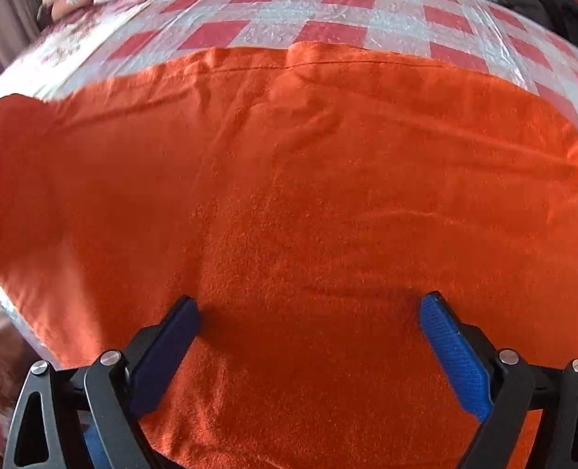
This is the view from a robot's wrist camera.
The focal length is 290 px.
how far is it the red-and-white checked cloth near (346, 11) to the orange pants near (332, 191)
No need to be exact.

23 centimetres

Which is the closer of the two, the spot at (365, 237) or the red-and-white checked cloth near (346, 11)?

The spot at (365, 237) sits closer.

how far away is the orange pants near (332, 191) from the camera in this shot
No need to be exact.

I'd estimate 13 centimetres.

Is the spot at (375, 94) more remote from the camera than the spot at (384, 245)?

Yes

